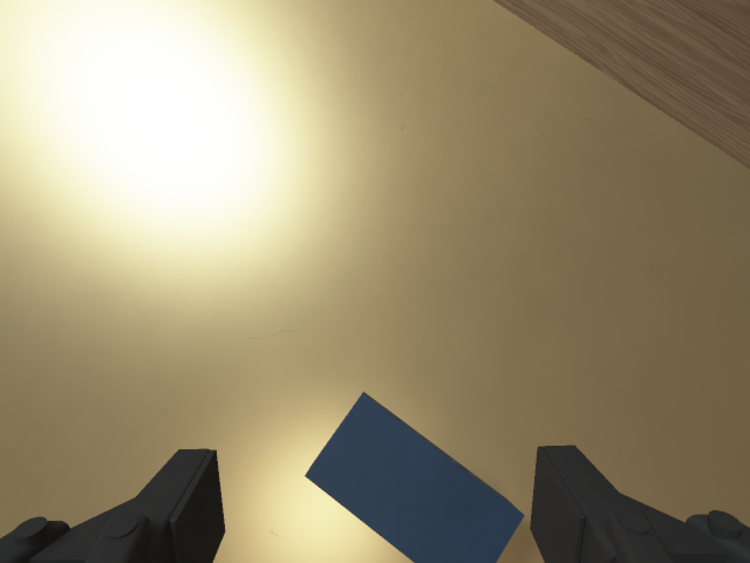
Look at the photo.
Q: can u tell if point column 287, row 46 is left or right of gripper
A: Left
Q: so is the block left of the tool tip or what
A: No
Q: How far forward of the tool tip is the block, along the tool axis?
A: 10.1 centimetres
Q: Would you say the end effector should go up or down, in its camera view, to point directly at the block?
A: Down
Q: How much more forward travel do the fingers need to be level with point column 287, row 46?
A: 24.4 centimetres
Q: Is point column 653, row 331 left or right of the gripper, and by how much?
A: 16.6 centimetres to the right
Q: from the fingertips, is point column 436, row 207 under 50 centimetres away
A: Yes
